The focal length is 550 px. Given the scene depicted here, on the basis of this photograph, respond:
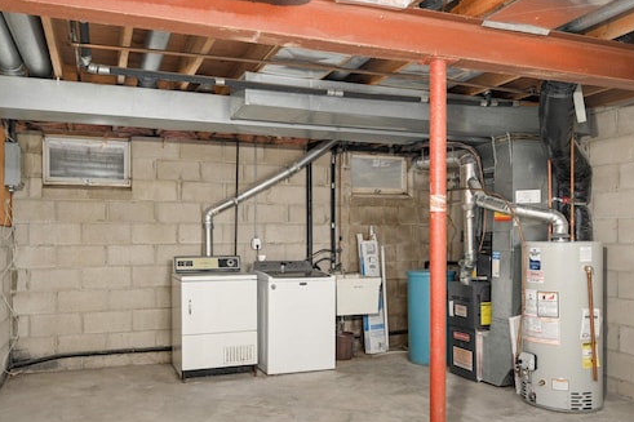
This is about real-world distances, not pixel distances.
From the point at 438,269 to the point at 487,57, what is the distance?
1014 millimetres

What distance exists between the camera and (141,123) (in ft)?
12.5

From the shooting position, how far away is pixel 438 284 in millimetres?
2484

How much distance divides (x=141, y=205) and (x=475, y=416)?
122 inches

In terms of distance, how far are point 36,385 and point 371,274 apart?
2.95 metres

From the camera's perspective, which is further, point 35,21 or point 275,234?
point 275,234

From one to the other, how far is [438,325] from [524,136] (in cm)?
228

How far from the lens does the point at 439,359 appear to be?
96.7 inches

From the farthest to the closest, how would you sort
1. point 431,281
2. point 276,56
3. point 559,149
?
point 559,149 → point 276,56 → point 431,281

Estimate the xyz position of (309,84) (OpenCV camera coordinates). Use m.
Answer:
(-0.05, -0.79, 3.46)

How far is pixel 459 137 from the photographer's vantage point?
433cm

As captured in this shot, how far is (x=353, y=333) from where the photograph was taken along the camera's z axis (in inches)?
204

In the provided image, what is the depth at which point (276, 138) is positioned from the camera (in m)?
5.10

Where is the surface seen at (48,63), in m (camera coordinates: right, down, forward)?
(-1.60, -0.88, 3.25)

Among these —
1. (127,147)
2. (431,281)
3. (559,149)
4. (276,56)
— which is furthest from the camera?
(127,147)

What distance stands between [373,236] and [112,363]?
2.62m

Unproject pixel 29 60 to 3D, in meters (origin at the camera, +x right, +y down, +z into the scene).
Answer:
(-1.63, -0.86, 3.10)

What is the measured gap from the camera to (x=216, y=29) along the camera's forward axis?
2179 mm

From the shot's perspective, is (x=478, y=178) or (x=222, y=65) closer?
(x=222, y=65)

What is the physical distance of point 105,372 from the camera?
4.38 meters

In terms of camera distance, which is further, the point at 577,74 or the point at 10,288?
the point at 10,288

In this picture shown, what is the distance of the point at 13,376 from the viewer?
4169 mm

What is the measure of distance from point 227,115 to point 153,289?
5.93 ft
